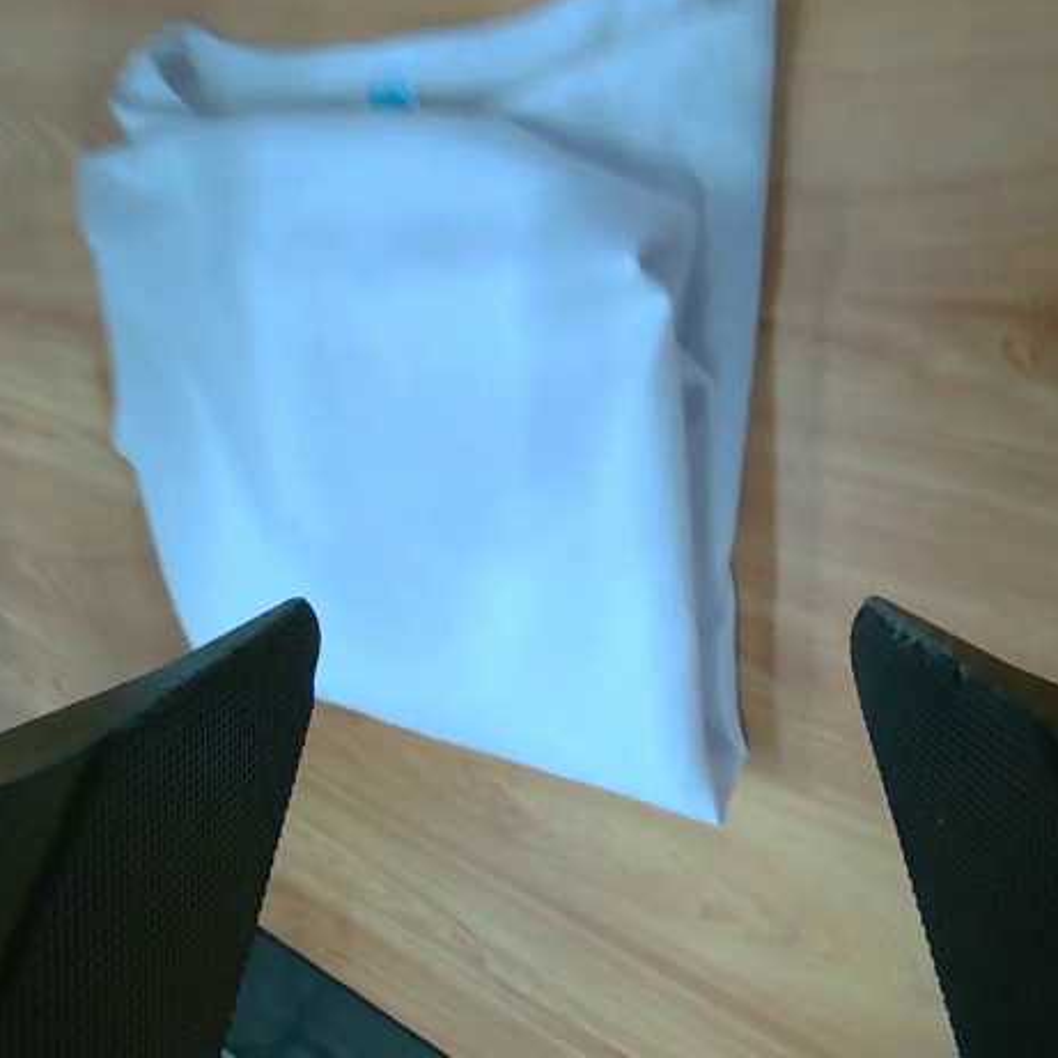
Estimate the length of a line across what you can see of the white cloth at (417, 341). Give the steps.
Physical span ≈ 20.8 cm
Edges: (402, 723), (430, 32)
Span in pixels = sqrt((430 - 402)^2 + (723 - 32)^2) = 692 px
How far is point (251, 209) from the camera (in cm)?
26.9
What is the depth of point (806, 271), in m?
0.214
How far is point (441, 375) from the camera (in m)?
0.247
